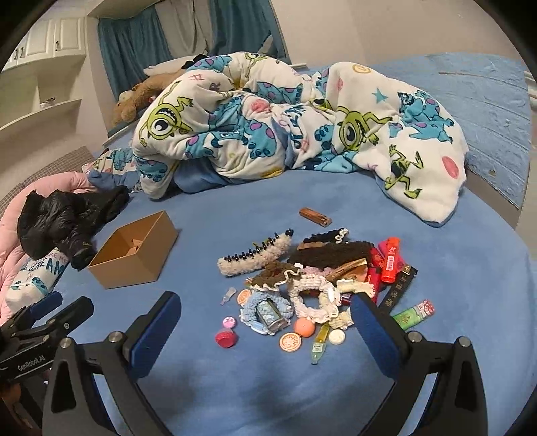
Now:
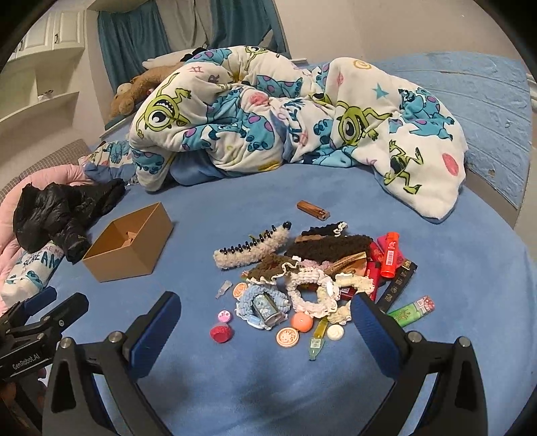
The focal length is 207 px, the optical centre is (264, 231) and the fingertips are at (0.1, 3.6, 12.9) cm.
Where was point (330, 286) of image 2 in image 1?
[331, 292]
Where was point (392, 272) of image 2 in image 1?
[392, 277]
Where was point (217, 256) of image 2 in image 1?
[222, 263]
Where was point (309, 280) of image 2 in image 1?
[310, 286]
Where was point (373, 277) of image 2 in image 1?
[373, 283]
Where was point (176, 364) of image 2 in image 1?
[182, 368]
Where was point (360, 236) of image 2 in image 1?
[361, 242]
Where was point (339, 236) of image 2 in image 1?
[341, 243]
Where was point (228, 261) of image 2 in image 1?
[232, 268]
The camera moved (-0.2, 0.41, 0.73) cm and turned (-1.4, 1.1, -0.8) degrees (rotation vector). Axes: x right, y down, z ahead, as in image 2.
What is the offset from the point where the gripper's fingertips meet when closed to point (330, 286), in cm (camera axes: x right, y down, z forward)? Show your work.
Match in image 1: (331, 292)
Lens distortion: small
Corrected for the turn = (331, 292) rotated by (1.4, -1.1, 0.8) degrees = (325, 287)
Parallax in x = 325 − 330 = -5 px, too small to triangulate
Depth by eye ≈ 21.6 cm
Right of the camera ≈ 7.3 cm
Down from the camera ≈ 6.1 cm
Offset = (right, down, depth) − fingertips = (7.3, 6.1, 21.6) − (0.1, 3.6, 12.9) = (7.2, 2.5, 8.7) cm
Between the fingers? no
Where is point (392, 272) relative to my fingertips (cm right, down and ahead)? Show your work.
Match in image 1: (392, 277)
Lens distortion: too large to triangulate
Depth by eye ≈ 21.5 cm
Right of the camera ≈ 15.6 cm
Down from the camera ≈ 5.1 cm
Offset = (right, down, depth) − fingertips = (15.6, 5.1, 21.5) − (0.1, 3.6, 12.9) = (15.5, 1.5, 8.6) cm
Between the fingers? no
